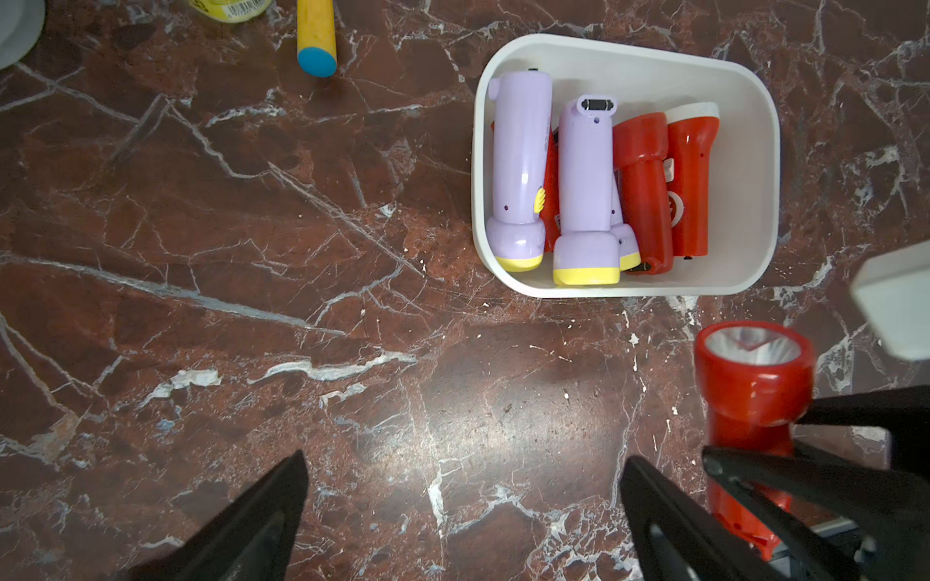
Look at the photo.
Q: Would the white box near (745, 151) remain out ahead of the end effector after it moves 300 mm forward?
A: no
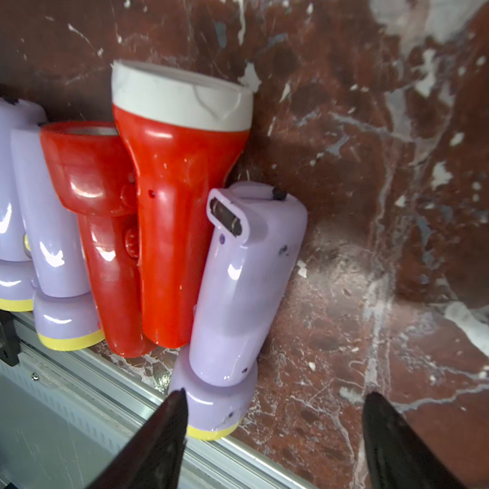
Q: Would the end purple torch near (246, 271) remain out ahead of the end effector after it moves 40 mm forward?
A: no
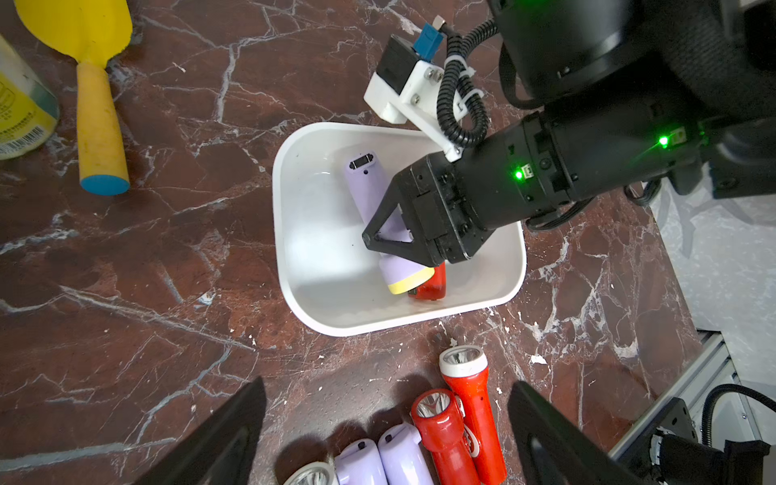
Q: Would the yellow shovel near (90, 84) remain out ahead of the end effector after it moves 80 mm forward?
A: yes
